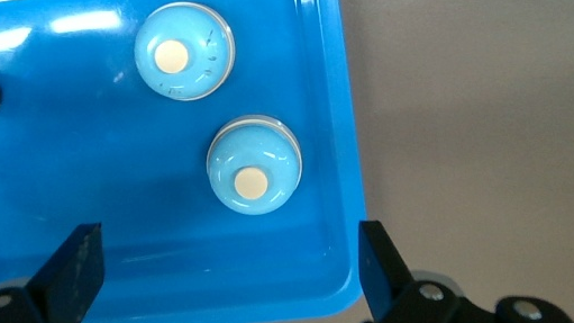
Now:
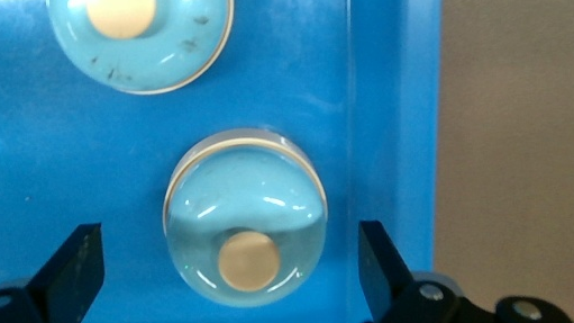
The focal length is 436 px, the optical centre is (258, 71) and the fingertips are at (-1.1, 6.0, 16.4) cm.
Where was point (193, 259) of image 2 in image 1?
[222, 185]
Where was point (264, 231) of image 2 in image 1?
[259, 167]
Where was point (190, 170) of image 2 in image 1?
[219, 139]
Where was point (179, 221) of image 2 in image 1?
[214, 166]
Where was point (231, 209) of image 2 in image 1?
[240, 157]
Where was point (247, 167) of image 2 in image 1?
[248, 134]
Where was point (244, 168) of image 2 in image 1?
[247, 136]
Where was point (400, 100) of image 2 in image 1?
[328, 87]
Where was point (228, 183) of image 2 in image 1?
[238, 144]
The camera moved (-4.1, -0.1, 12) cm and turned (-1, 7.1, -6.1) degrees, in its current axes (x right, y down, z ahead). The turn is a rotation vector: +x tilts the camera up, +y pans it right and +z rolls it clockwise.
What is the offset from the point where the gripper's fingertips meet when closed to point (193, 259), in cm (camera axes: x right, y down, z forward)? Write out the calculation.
Match in image 1: (222, 185)
Lens distortion: small
Corrected for the turn = (222, 185) rotated by (1, -7.1, 6.1) degrees = (155, 172)
Disparity in y = 172 − 259 = -87 px
Pixels from centre = 172 − 71 = 101 px
Depth = (focal length × move down − pixels from centre × move ahead) / disparity = (436 × (-0.1) − 101 × 12) / (-87) = (-43.6 − 1212) / (-87) = -1255.6 / (-87) = 14.4 cm
Right of the camera = (x − centre x) × depth / focal length = (193 − 258) × 14.4 / 436 = -2.1 cm
Down from the camera = (y − centre y) × depth / focal length = (259 − 71) × 14.4 / 436 = 6.2 cm
Offset = (right, down, depth) − fingertips = (-2.1, 6.2, 14.4) − (-1.1, 6.0, 16.4) = (-1.0, 0.2, -2.0) cm
Is that point where the fingertips would close? yes
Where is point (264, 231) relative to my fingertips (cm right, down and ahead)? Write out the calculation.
Match in image 1: (259, 167)
Lens distortion: small
Corrected for the turn = (259, 167) rotated by (1, -7.1, 6.1) degrees = (195, 157)
Disparity in y = 157 − 231 = -74 px
Pixels from centre = 157 − 71 = 86 px
Depth = (focal length × move down − pixels from centre × move ahead) / disparity = (436 × (-0.1) − 86 × 12) / (-74) = (-43.6 − 1032) / (-74) = -1075.6 / (-74) = 14.5 cm
Right of the camera = (x − centre x) × depth / focal length = (264 − 258) × 14.5 / 436 = 0.2 cm
Down from the camera = (y − centre y) × depth / focal length = (231 − 71) × 14.5 / 436 = 5.3 cm
Offset = (right, down, depth) − fingertips = (0.2, 5.3, 14.5) − (-1.1, 6.0, 16.4) = (1.3, -0.7, -1.9) cm
Is that point where the fingertips would close? yes
